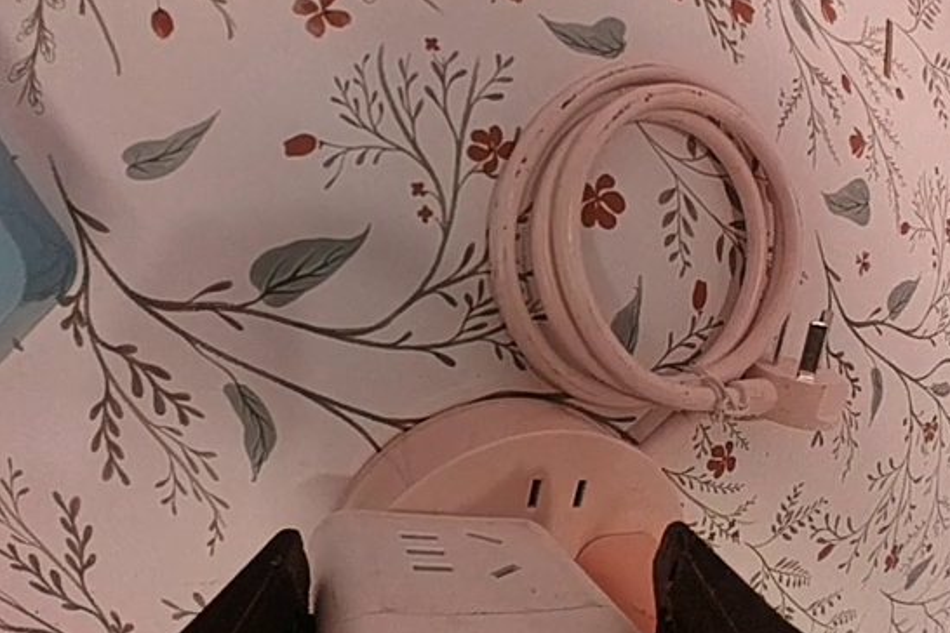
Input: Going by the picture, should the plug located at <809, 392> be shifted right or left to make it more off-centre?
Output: Right.
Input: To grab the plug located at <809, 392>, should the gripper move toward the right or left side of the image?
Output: Right.
